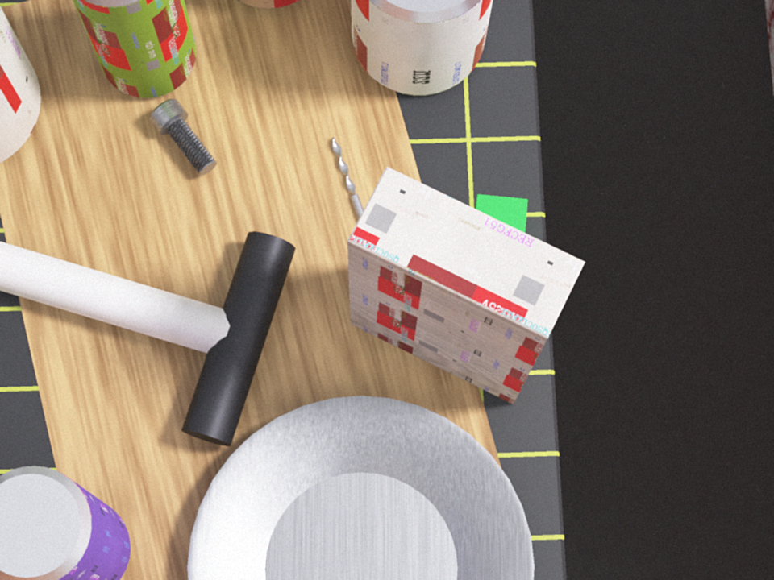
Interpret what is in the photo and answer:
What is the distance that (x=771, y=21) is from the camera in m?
1.778

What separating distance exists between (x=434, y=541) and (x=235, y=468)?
0.356 feet

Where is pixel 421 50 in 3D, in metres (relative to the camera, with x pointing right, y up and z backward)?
(0.017, 0.122, -0.847)

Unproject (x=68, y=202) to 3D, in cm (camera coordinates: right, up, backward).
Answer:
(-17.2, 4.7, -89.9)

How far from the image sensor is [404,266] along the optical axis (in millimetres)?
717

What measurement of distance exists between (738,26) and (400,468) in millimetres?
1073

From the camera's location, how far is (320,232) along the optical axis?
897 mm

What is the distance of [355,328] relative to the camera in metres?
0.885

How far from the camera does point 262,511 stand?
2.801 ft

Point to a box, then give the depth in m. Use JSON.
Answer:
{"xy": [455, 284], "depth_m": 0.716}

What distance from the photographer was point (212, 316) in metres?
0.861

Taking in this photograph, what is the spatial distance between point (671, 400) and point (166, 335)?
932 mm

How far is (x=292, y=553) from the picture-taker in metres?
0.853

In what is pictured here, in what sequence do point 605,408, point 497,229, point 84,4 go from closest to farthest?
point 497,229
point 84,4
point 605,408

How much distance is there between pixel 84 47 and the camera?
92.0 cm

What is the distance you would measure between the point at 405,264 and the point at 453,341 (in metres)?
0.098

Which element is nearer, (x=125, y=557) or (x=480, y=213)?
(x=480, y=213)
